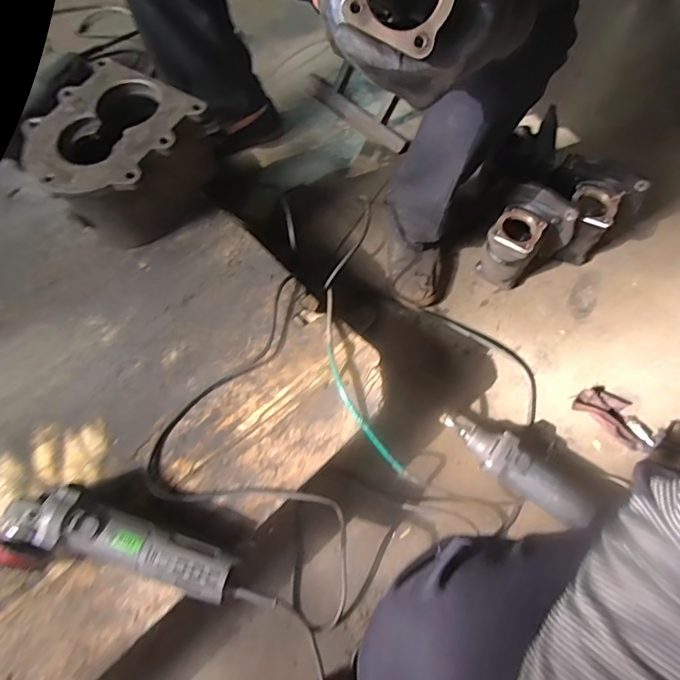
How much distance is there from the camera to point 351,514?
71.2 centimetres

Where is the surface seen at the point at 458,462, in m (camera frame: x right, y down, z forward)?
(0.185, 0.190, 0.747)

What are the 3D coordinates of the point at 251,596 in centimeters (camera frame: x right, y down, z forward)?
(-9.8, 28.5, 53.5)

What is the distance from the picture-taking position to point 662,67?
107.2 centimetres

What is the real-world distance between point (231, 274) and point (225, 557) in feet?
1.320

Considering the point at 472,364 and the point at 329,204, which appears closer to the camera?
the point at 472,364

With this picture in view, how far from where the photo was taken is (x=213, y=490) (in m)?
0.602

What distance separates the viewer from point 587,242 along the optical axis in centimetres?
82.9

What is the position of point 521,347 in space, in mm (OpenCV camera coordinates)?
(310, 14, 825)

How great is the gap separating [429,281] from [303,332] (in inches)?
10.45

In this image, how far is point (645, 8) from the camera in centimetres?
112.3

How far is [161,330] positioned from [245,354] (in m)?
0.132

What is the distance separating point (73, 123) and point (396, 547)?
0.752 m

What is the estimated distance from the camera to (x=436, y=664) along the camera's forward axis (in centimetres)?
25.6

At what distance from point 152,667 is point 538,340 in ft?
2.487

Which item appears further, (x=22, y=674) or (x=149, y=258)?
(x=149, y=258)

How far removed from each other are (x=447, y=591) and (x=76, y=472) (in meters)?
0.522

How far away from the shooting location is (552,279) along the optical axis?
34.62 inches

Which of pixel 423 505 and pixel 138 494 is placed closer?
pixel 138 494

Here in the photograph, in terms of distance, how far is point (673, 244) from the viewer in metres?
0.878

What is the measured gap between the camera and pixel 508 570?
0.290 m

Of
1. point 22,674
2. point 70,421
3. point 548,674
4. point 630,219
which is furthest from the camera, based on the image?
point 630,219

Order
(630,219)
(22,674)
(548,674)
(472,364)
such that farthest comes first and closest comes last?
(630,219) → (472,364) → (22,674) → (548,674)
